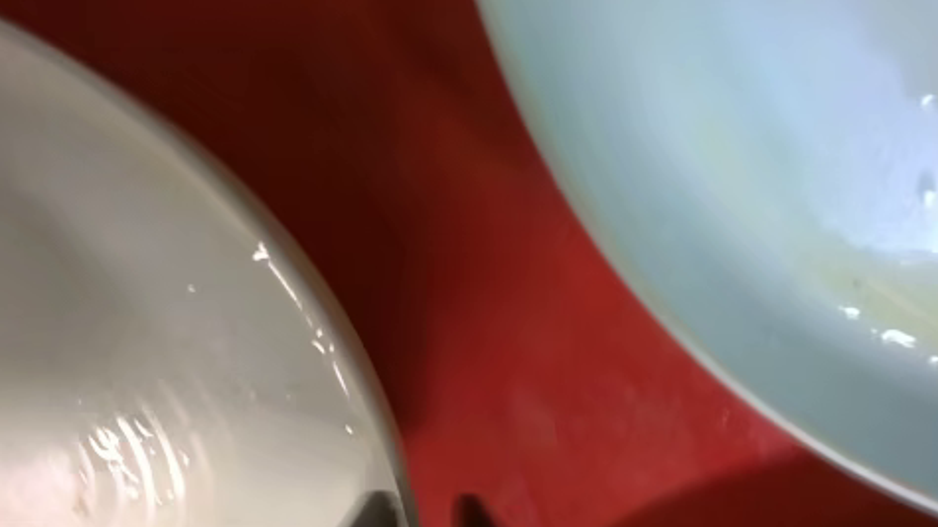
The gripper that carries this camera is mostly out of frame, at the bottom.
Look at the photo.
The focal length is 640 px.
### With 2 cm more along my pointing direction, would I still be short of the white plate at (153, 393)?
Yes.

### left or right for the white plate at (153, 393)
Left.

